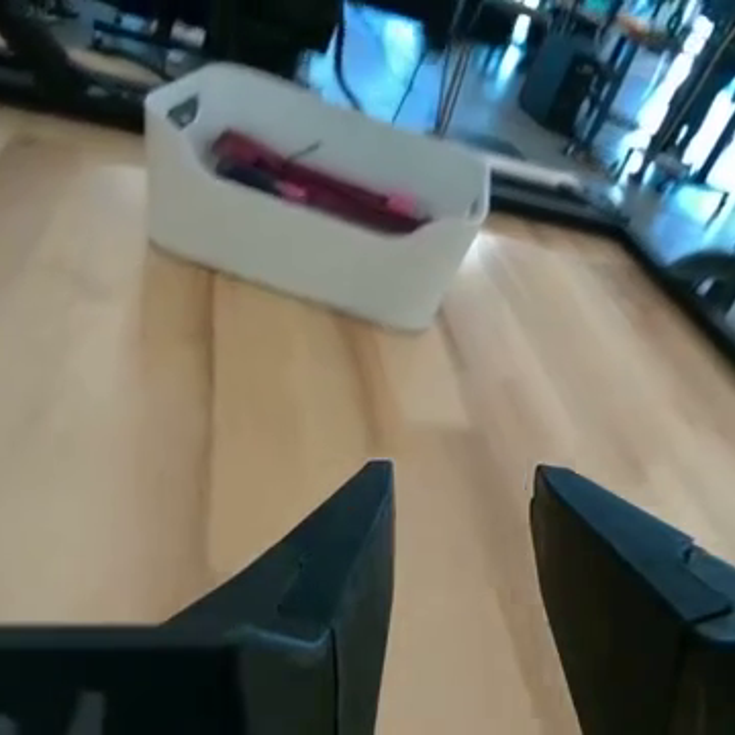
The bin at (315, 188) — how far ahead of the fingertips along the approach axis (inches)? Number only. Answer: 14.8
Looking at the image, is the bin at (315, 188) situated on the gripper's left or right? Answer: left
